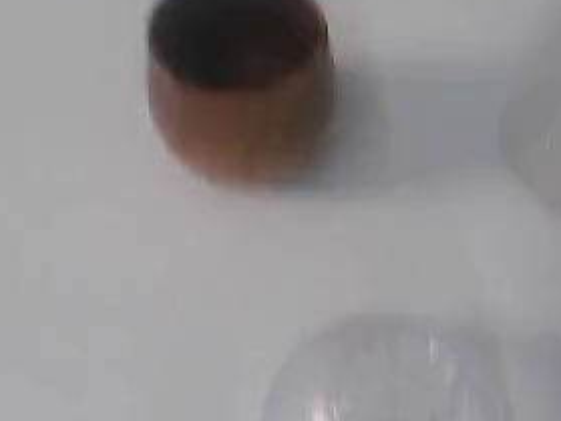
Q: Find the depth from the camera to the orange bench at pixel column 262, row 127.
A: not visible
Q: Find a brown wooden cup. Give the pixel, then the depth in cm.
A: column 240, row 73, 39.6 cm
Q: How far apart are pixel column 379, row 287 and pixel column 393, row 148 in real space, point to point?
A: 6.8 cm
